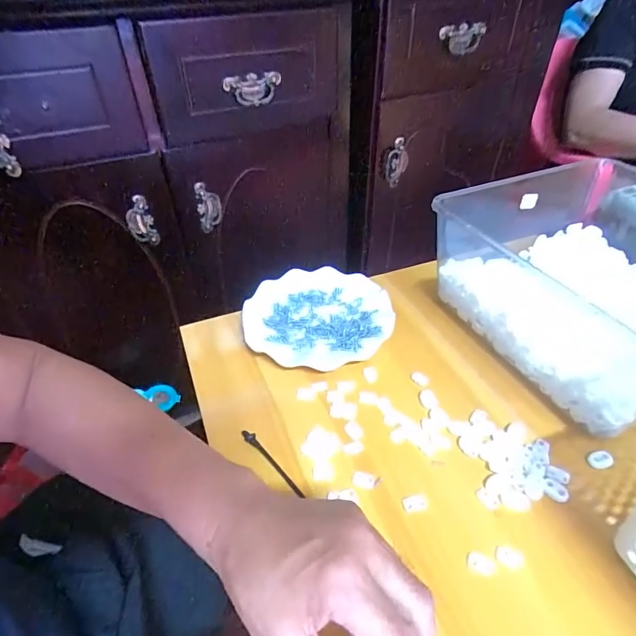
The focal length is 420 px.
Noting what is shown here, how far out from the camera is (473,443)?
1.328 ft

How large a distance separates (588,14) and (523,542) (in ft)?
5.259

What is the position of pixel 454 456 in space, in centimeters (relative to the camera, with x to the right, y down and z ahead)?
(12.9, 13.1, 39.8)

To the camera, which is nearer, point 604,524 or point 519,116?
point 604,524

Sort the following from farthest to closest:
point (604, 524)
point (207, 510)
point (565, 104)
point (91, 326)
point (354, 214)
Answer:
point (565, 104)
point (354, 214)
point (91, 326)
point (604, 524)
point (207, 510)

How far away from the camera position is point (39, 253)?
624mm

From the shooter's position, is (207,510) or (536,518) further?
(536,518)

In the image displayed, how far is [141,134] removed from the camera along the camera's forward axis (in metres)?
0.629

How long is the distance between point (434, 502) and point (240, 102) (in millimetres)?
597

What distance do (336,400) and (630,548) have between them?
0.265 metres

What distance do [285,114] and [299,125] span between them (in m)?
0.039

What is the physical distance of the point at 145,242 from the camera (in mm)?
704

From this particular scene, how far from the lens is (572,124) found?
40.99 inches

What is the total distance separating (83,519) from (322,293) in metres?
0.372

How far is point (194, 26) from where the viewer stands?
1.789 ft

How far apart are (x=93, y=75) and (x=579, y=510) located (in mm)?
737

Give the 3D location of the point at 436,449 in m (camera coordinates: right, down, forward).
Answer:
(0.114, 0.127, 0.403)

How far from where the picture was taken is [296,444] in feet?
1.347

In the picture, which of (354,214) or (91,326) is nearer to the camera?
(91,326)

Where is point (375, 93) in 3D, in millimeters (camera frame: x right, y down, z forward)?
(97, -381, 713)

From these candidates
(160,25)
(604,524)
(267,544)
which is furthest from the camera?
(160,25)

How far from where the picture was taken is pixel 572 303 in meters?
0.558

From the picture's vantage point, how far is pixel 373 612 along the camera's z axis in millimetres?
209
